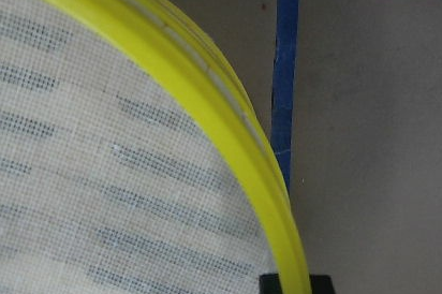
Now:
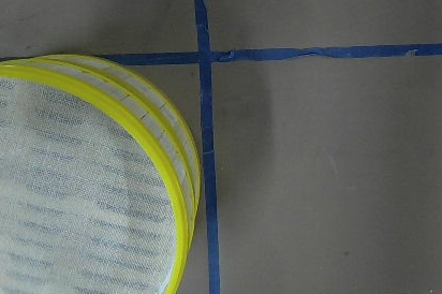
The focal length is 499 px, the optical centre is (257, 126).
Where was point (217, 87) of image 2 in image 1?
[306, 35]
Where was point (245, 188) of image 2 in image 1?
[339, 217]
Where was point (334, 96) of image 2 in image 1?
out of view
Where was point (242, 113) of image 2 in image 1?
[347, 85]
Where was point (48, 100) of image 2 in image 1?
out of view
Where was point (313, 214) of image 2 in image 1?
out of view
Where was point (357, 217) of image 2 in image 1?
out of view
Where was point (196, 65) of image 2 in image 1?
out of view
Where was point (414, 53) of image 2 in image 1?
out of view
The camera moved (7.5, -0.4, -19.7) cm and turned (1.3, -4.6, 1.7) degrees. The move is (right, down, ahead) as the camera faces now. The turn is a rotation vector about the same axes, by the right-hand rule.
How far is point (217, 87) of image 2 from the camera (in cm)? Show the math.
Same point in image 1: (306, 35)
Lens distortion: small
With the camera's turn undone = (306, 35) rotated by (-1.3, 4.6, -1.7) degrees = (344, 44)
Shift in x = 344 − 217 = 127 px
Pixels from centre = 344 − 257 = 87 px
Depth = (focal length × move right − pixels from centre × move ahead) / shift = (499 × 7.5 − 87 × (-19.7)) / 127 = (3742.5 − (-1713.9)) / 127 = 5456.4 / 127 = 43.0 cm
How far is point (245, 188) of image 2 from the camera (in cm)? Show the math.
Same point in image 1: (339, 217)
Lens distortion: small
With the camera's turn undone = (339, 217) rotated by (-1.3, 4.6, -1.7) degrees = (384, 227)
Shift in x = 384 − 245 = 139 px
Pixels from centre = 384 − 257 = 127 px
Depth = (focal length × move right − pixels from centre × move ahead) / shift = (499 × 7.5 − 127 × (-19.7)) / 139 = (3742.5 − (-2501.9)) / 139 = 6244.4 / 139 = 44.9 cm
